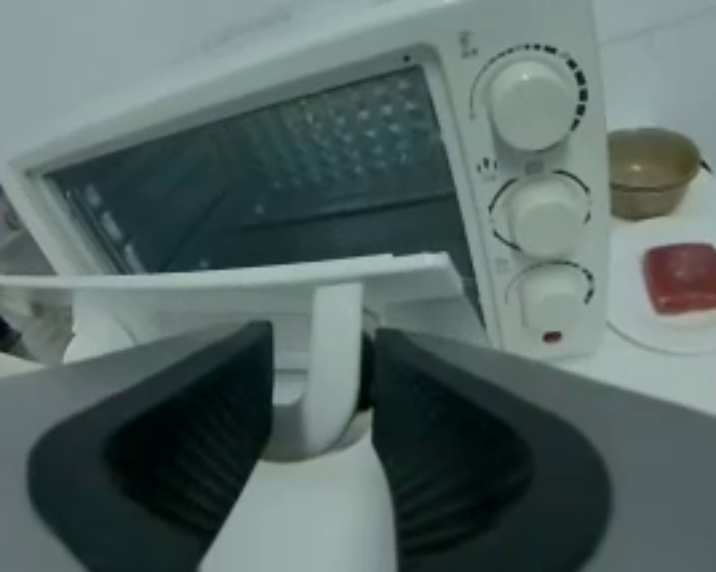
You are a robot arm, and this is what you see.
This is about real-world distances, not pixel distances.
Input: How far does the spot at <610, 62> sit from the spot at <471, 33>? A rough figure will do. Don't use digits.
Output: forty-one centimetres
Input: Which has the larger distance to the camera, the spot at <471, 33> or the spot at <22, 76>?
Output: the spot at <22, 76>
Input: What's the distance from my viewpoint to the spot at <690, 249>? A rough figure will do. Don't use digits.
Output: thirty centimetres
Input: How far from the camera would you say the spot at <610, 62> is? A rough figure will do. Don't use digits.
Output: forty-one centimetres
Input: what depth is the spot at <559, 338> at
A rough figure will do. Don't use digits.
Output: twenty-eight centimetres
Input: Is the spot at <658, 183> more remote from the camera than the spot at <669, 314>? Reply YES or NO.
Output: YES
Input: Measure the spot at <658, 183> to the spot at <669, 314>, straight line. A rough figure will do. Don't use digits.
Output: fifteen centimetres
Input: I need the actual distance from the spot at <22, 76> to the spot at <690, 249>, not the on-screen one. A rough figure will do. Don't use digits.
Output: ninety-six centimetres
